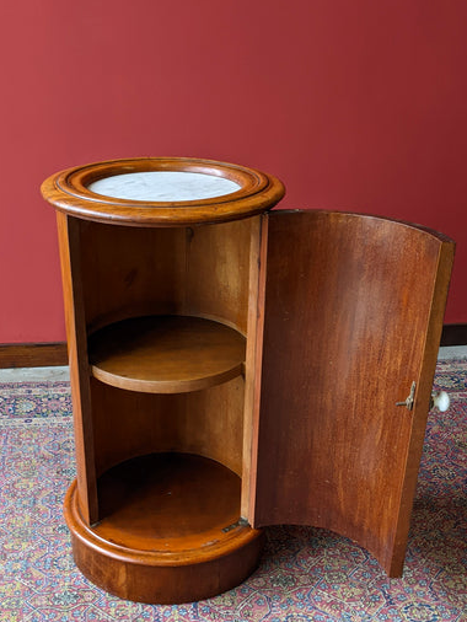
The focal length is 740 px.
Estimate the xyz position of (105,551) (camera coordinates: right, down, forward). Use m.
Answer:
(-0.36, 0.66, 1.99)

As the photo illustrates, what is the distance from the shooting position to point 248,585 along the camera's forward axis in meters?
2.10

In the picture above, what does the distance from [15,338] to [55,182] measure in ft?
5.26

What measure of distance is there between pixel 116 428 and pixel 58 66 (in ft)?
4.91

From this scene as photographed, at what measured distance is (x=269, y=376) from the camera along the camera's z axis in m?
1.90

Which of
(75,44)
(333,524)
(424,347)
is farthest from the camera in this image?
(75,44)

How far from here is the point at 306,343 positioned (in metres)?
1.89

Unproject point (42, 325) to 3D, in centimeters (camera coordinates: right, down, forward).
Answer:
(-86, 6, 330)

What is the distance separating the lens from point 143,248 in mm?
2213

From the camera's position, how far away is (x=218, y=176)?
205cm

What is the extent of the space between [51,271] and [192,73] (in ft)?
3.29

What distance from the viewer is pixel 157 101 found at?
10.0 feet

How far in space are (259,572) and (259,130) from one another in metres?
1.83

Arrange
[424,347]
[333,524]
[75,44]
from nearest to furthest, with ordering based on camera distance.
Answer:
[424,347] < [333,524] < [75,44]

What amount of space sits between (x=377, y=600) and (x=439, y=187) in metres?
1.98

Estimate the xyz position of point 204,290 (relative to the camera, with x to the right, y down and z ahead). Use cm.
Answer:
(-9, -6, 227)

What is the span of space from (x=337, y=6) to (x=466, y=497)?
6.39ft

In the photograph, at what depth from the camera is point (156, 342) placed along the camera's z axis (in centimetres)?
209

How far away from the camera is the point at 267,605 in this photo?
2.03 meters

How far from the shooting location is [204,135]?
124 inches

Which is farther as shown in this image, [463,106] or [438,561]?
[463,106]

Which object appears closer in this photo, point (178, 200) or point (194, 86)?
point (178, 200)

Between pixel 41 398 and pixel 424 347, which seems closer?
pixel 424 347
